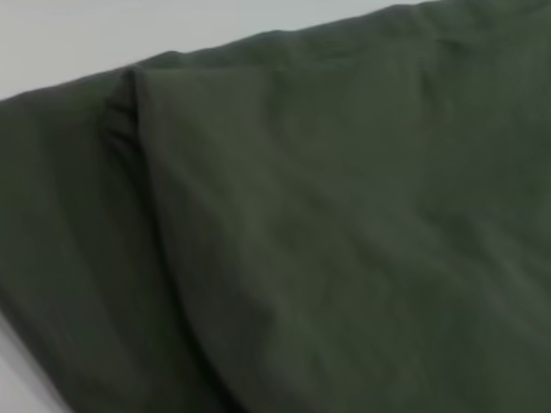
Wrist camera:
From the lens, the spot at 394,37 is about 45.4 cm away.
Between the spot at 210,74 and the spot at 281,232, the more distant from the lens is the spot at 210,74.
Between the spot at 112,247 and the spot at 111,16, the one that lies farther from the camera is the spot at 111,16.
